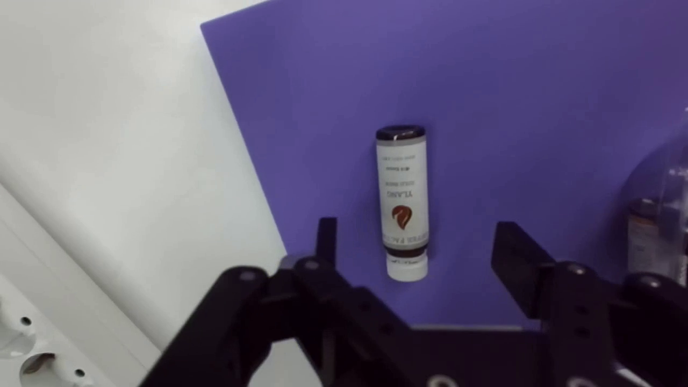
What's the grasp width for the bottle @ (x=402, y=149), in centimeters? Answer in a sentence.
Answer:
To grasp the bottle @ (x=402, y=149), the gripper must open about 2.4 centimeters.
